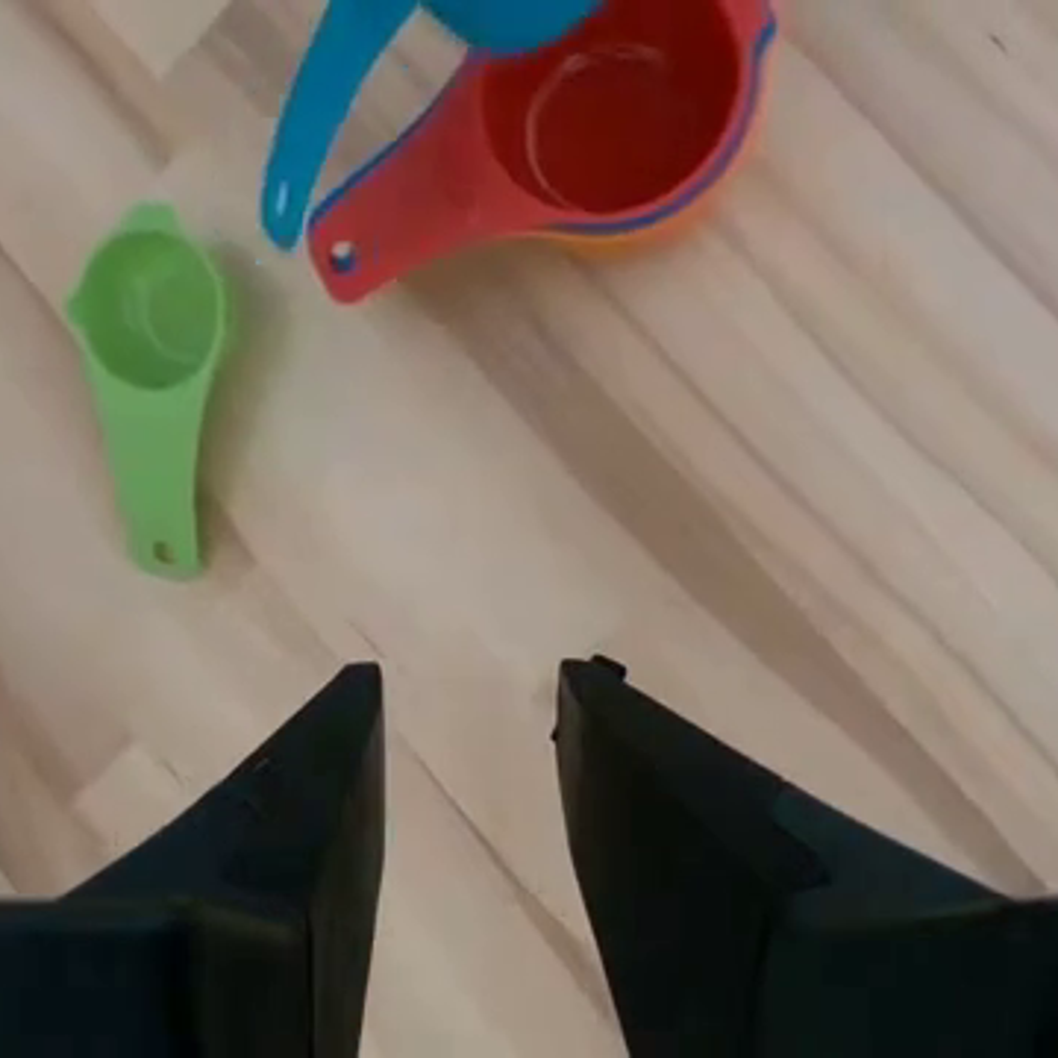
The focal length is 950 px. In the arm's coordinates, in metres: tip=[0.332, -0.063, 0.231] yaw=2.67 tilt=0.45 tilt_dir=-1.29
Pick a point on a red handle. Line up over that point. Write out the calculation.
Red handle: pixel (433, 201)
Where the gripper would land: (629, 564)
Error right in the image: about -0.053 m
Error up in the image: about 0.110 m
Image right, in the arm's axes = (cos(yaw), sin(yaw)) = (cos(2.67), sin(2.67)) = (-0.891, 0.454)
Image up, in the arm's axes = (-sin(yaw), cos(yaw)) = (-0.454, -0.891)
Move = error right * image right + error up * image up = -0.053 * (-0.891, 0.454) + 0.110 * (-0.454, -0.891) = (-0.003, -0.122) m
New position = tip + move = (0.332, -0.063) + (-0.003, -0.122) = (0.329, -0.185) m
Length of the move = sqrt((-0.003)^2 + (-0.122)^2) = 0.122 m
Lined up to begin with (within 0.02 m)? 0.122 >= 0.02, so no
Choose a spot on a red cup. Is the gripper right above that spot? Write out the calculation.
Red cup: pixel (577, 136)
Where the gripper would land: (629, 564)
Error right in the image: about -0.017 m
Error up in the image: about 0.143 m
Image right, in the arm's axes = (cos(yaw), sin(yaw)) = (cos(2.67), sin(2.67)) = (-0.891, 0.454)
Image up, in the arm's axes = (-sin(yaw), cos(yaw)) = (-0.454, -0.891)
Move = error right * image right + error up * image up = -0.017 * (-0.891, 0.454) + 0.143 * (-0.454, -0.891) = (-0.050, -0.135) m
New position = tip + move = (0.332, -0.063) + (-0.050, -0.135) = (0.282, -0.198) m
Length of the move = sqrt((-0.050)^2 + (-0.135)^2) = 0.144 m
Lined up (within 0.02 m)? 0.144 >= 0.02, so no
